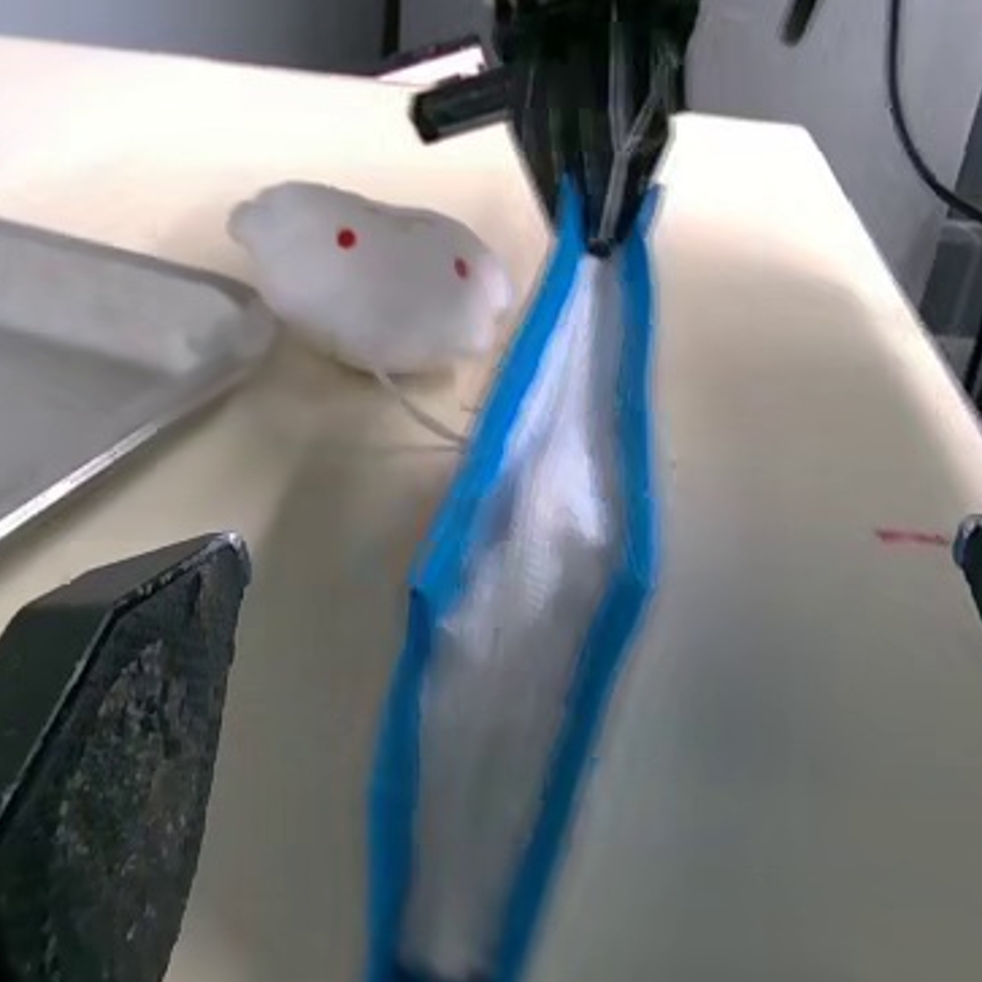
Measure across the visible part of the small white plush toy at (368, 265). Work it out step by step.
Actual size ~ 4.9 cm
Edges: (338, 359), (390, 202)
Size in the image = sqrt((390 - 338)**2 + (359 - 202)**2) = 165 px
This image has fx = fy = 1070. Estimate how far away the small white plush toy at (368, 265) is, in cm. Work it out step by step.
Distance = focal length * actual size / size in the image = 1070 * 4.9 / 165 = 31.8 cm
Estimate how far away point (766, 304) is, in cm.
41.3
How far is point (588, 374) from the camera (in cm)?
19.4
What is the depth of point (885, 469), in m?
0.306
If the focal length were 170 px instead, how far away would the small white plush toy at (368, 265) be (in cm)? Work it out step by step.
Distance = focal length * actual size / size in the image = 170 * 4.9 / 165 = 5.0 cm
